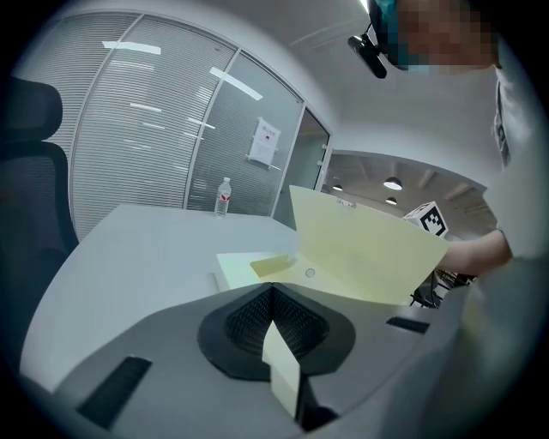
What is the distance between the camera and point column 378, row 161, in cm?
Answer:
308.8cm
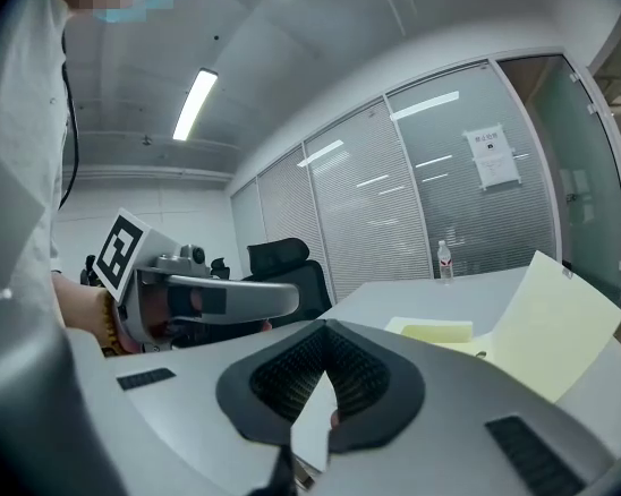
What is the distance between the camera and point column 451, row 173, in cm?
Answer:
100.8cm
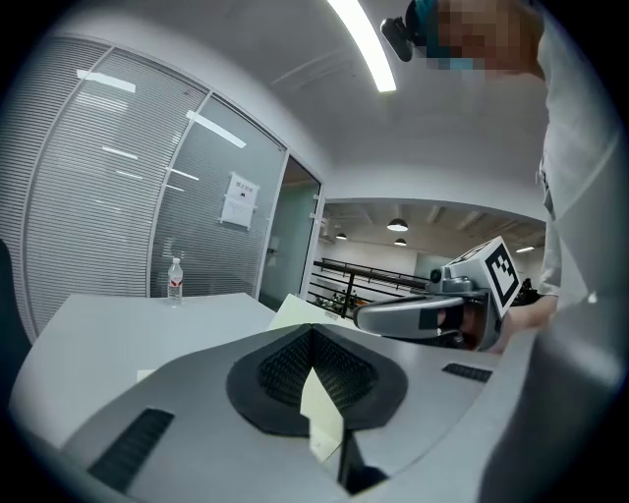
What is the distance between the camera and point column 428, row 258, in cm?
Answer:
496.7cm
